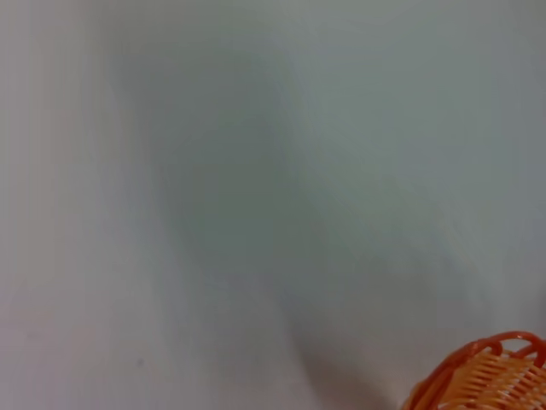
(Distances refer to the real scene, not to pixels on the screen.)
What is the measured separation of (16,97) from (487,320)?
28.9cm

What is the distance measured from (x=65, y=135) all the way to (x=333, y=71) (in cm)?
16.7

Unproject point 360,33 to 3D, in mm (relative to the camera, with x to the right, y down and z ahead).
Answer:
(61, -113, 340)

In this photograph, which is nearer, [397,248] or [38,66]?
[38,66]

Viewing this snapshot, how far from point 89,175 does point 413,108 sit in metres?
0.218

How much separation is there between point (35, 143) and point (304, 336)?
0.151 meters

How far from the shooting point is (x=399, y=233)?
1.015ft

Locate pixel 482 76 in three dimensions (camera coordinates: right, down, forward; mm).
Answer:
(163, -99, 397)

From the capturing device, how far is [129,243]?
0.225 m

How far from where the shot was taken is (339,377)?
26.1cm

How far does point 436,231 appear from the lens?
32.6 cm

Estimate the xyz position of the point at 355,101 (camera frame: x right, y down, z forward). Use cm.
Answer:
(5.4, -6.5, 32.1)

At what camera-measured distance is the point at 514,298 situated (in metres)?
0.347

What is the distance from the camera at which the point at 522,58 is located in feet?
1.424

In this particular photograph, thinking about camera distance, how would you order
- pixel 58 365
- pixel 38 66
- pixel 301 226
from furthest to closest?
pixel 301 226 > pixel 38 66 > pixel 58 365

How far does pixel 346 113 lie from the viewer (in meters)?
0.314

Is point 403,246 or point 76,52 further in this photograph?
point 403,246

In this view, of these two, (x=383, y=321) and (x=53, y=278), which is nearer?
(x=53, y=278)

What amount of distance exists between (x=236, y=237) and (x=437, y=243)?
0.140m

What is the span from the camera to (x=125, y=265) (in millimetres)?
221

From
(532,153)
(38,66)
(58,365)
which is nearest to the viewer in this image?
(58,365)

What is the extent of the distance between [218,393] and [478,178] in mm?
236

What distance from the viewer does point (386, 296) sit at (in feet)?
0.953
